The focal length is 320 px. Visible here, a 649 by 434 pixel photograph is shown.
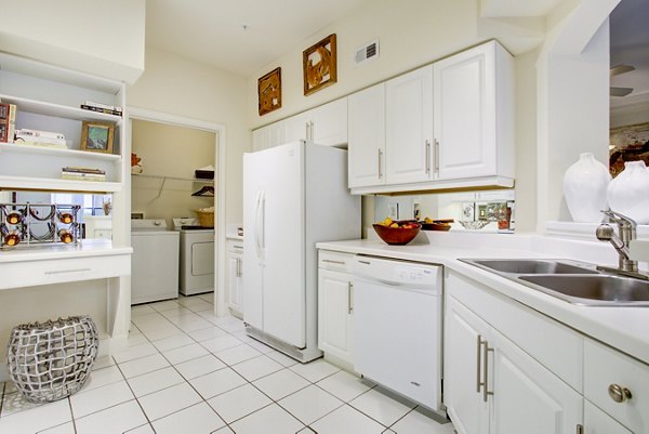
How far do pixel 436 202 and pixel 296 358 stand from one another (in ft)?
5.42

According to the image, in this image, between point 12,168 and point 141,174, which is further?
point 141,174

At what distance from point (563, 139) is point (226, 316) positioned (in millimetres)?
3459

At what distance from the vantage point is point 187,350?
2.68 metres

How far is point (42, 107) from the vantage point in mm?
2309

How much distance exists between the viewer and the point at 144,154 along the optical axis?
4.62 metres

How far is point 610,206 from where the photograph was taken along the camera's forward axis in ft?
5.13

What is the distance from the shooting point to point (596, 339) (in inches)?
28.0

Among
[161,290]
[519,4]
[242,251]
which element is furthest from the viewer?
[161,290]

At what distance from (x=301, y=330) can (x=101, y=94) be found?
257 centimetres

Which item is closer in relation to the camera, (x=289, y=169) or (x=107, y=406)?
(x=107, y=406)

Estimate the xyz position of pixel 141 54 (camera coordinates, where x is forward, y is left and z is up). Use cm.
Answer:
(241, 139, 123)

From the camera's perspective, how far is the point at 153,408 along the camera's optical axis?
186 cm

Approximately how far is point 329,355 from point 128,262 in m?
1.67

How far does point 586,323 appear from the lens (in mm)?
722

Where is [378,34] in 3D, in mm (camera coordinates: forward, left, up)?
(2496, -421, 1436)

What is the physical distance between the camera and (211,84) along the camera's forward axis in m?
3.65

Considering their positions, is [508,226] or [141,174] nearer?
[508,226]

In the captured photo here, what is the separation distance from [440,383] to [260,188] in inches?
77.0

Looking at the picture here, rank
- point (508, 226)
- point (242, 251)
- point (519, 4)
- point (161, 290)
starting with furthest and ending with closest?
point (161, 290)
point (242, 251)
point (508, 226)
point (519, 4)

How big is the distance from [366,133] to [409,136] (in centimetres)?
41

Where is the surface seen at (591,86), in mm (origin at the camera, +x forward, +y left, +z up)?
(1931, -1620, 795)

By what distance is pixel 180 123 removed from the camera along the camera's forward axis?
11.2 ft
